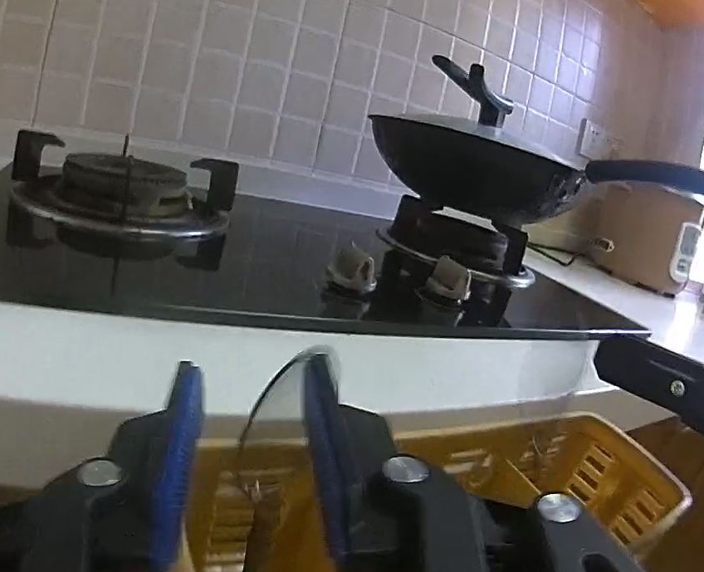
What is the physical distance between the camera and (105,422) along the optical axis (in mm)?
185

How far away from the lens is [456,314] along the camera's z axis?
0.415 metres

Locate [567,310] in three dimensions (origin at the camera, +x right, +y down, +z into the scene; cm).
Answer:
(24.7, 3.1, 54.6)

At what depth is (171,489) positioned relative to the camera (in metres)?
0.079

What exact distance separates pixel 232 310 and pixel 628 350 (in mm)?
225

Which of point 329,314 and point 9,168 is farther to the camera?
point 9,168

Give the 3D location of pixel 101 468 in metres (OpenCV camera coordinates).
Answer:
(-0.042, 0.033, 0.077)

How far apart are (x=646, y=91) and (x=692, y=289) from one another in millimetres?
534

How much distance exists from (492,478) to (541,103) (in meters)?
1.001

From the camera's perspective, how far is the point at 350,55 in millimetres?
785

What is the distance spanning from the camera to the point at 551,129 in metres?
1.045

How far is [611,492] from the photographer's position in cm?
19.4

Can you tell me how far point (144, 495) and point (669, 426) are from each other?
2.092 ft

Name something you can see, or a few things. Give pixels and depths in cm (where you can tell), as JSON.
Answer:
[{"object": "clear plastic spoon", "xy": [268, 497]}, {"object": "yellow slotted utensil basket", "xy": [621, 489], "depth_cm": 19.0}]

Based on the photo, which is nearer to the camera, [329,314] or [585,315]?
[329,314]

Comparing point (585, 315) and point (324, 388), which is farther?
point (585, 315)

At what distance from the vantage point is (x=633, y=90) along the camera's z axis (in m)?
1.140

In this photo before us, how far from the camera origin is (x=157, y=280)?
31.7 centimetres
